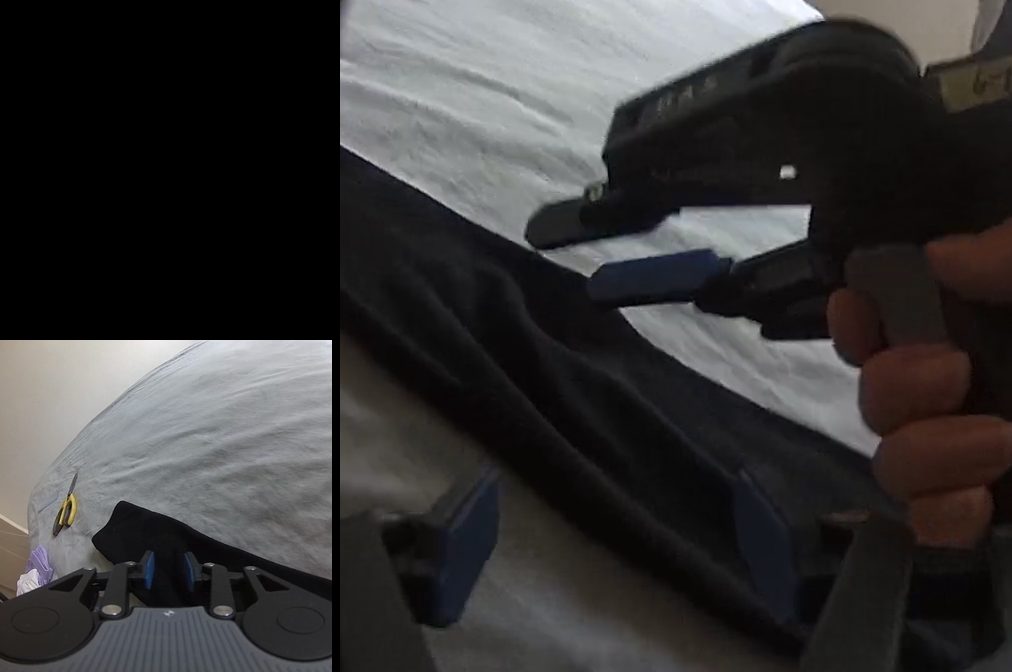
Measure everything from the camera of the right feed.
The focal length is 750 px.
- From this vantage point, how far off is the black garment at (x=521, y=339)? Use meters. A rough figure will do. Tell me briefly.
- The black garment at (x=521, y=339) sits 0.28 meters from the camera.
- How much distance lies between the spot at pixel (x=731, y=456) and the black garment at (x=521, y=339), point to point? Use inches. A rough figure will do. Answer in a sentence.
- The black garment at (x=521, y=339) lies at a distance from the spot at pixel (x=731, y=456) of about 4 inches.
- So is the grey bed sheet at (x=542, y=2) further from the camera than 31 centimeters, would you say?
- yes
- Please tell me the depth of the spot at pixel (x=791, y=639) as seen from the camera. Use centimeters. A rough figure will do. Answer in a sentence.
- Seen from the camera, the spot at pixel (x=791, y=639) lies at a depth of 23 centimeters.
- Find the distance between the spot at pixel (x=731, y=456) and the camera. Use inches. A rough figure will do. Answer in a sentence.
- The spot at pixel (x=731, y=456) is at a depth of 12 inches.
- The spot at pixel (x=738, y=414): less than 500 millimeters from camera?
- yes
